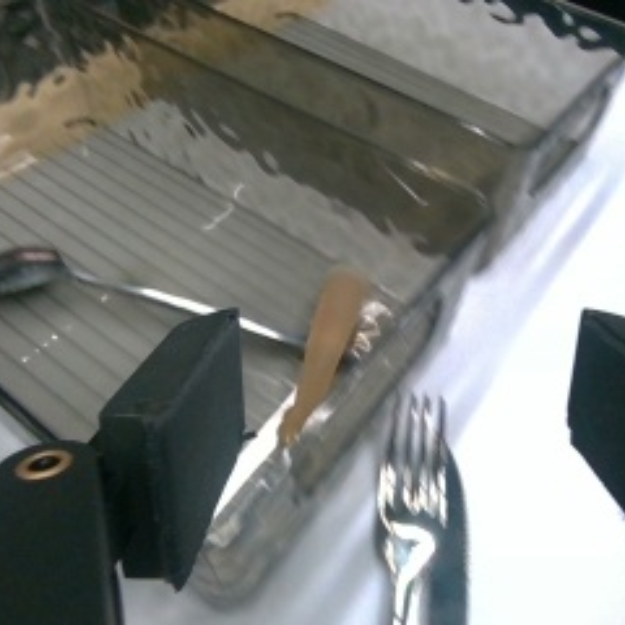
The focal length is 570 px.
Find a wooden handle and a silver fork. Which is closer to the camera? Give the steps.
Wooden handle: at (347, 287), depth ≈ 26.3 cm
Silver fork: at (412, 501), depth ≈ 21.4 cm
Compare the depths: 21.4 < 26.3
Answer: silver fork
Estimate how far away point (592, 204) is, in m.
0.327
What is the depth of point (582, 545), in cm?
21.0
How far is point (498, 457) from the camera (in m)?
0.229
